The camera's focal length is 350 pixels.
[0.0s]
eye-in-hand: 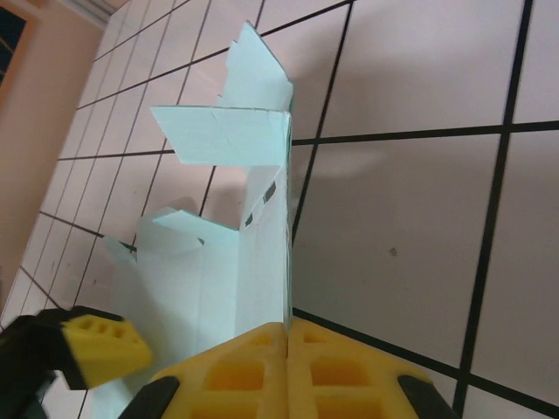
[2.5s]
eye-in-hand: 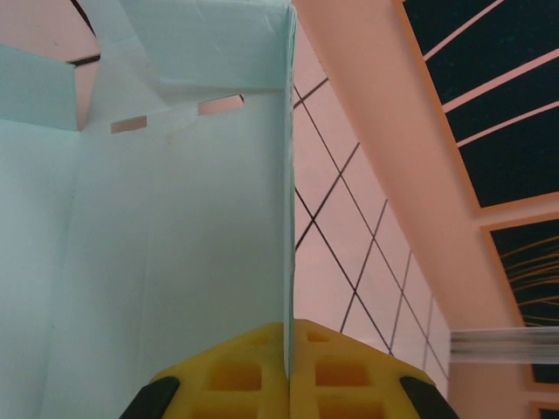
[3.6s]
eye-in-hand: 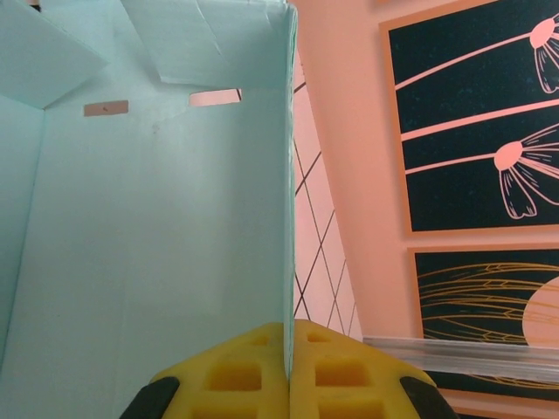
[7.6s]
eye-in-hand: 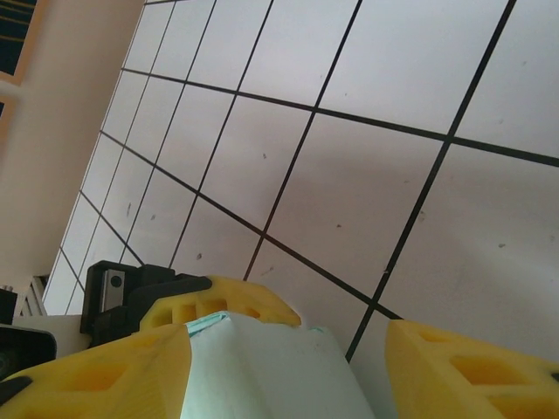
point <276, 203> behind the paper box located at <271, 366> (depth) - 14.6 cm.
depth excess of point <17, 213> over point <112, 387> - 49.4 cm.
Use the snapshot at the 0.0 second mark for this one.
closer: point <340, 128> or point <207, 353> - Point <207, 353>.
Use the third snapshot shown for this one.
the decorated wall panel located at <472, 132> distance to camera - 46.8 cm.
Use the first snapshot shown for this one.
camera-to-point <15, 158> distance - 63.7 cm.
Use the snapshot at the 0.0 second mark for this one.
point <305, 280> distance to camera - 18.8 cm.
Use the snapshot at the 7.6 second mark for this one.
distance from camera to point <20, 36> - 48.7 cm.
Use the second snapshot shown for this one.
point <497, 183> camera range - 48.2 cm.
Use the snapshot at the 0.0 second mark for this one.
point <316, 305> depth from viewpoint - 17.9 cm.
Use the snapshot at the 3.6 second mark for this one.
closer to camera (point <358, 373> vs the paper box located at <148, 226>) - Point <358, 373>.
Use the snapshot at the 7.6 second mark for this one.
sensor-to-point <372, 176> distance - 21.1 cm.
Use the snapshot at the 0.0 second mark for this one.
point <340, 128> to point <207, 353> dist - 15.9 cm.
